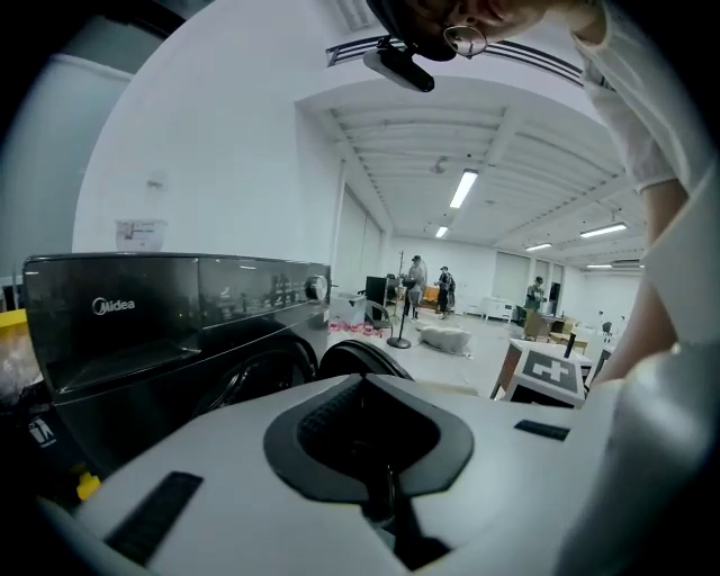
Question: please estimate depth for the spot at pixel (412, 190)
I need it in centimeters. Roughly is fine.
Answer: approximately 334 cm

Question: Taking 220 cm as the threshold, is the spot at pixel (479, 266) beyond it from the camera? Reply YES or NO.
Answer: YES

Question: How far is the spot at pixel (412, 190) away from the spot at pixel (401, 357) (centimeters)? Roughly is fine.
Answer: approximately 340 cm

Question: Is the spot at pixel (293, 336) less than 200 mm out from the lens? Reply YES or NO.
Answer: NO

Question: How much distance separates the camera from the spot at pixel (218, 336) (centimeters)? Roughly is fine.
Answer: approximately 20 cm

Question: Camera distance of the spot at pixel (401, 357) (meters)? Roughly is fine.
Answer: approximately 2.40 m

